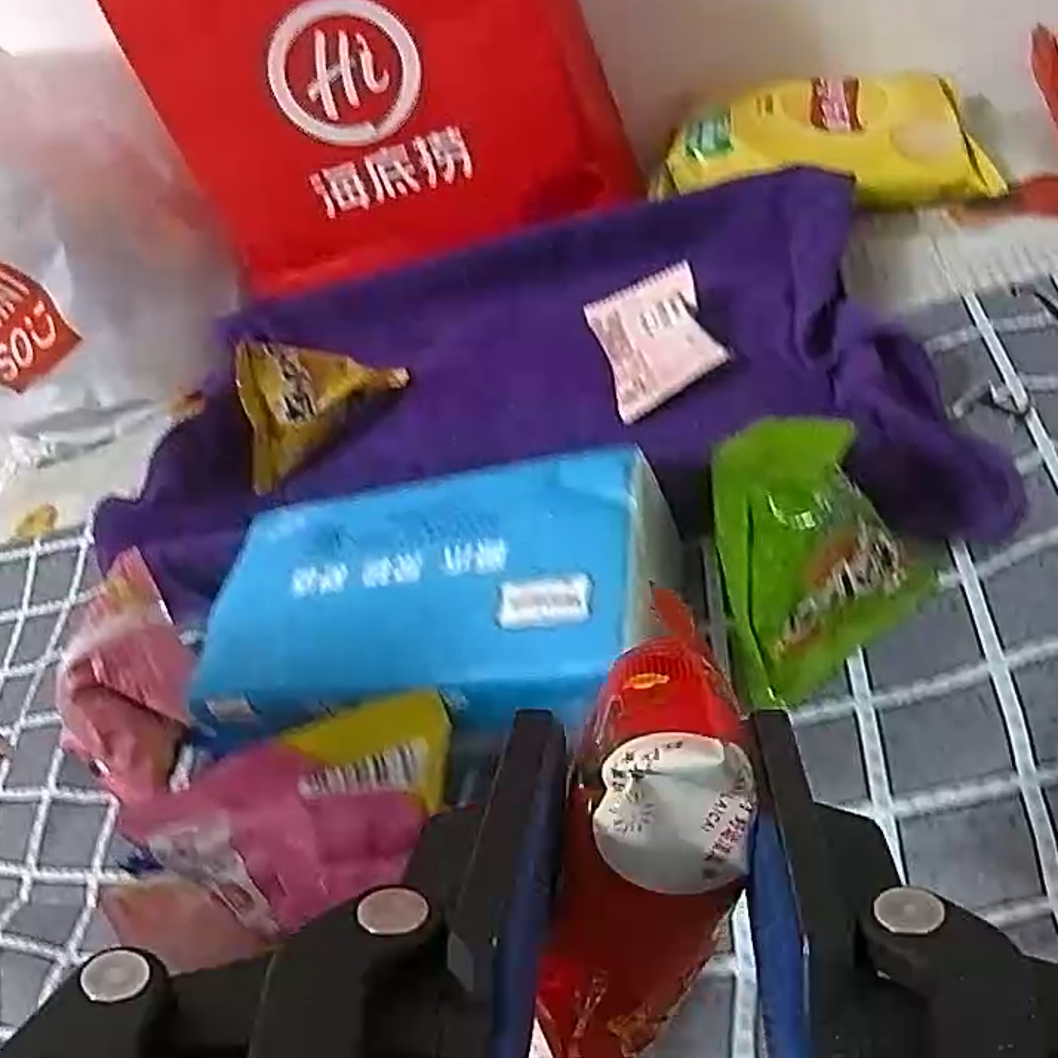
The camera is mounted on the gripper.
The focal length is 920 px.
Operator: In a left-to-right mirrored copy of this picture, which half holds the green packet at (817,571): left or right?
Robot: left
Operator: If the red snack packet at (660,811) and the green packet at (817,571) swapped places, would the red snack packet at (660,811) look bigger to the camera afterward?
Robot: no
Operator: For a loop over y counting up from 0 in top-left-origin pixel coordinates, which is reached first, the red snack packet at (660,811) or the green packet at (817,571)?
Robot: the green packet
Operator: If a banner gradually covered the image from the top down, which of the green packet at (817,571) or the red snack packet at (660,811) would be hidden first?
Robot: the green packet
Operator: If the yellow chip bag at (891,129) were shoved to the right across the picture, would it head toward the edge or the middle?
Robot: the edge
